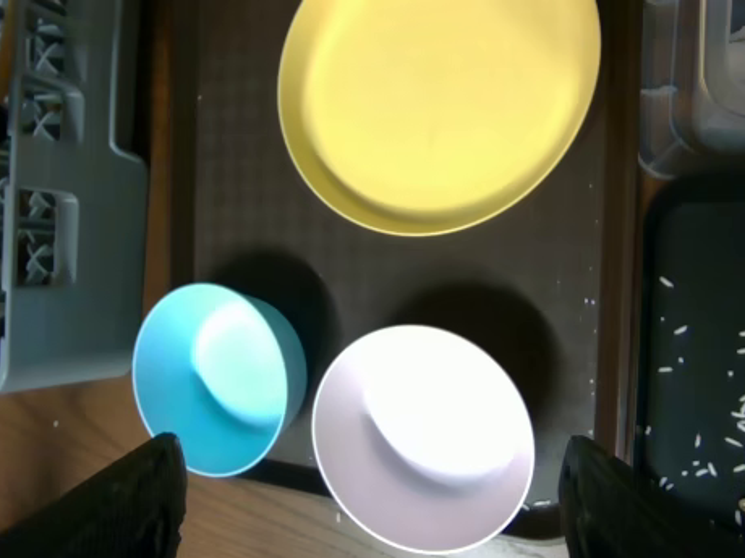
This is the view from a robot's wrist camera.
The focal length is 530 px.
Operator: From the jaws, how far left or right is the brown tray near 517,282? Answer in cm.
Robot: Around 8.4 cm right.
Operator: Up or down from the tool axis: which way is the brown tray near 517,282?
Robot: Move the gripper down.
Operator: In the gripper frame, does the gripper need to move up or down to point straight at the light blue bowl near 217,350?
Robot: It's down in the gripper's frame.
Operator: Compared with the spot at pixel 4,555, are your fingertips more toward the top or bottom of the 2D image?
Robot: The fingertips are closer to the top edge than the spot at pixel 4,555.
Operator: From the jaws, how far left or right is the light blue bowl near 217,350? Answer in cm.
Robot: Around 10.7 cm left.
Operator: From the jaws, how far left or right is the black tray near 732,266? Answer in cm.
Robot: Around 17.9 cm right.
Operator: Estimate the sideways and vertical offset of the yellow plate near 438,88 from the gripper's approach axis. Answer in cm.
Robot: Shift 4.1 cm right and 5.1 cm up.
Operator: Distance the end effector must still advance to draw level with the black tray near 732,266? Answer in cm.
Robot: Approx. 16.7 cm.
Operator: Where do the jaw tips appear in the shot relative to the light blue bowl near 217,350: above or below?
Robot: In the shot, the jaw tips are below the light blue bowl near 217,350.
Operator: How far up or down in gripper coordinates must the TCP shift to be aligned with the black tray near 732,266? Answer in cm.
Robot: Move the gripper 2.5 cm down.
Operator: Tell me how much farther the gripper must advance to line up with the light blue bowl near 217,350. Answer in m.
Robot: 0.250 m in the pointing direction.
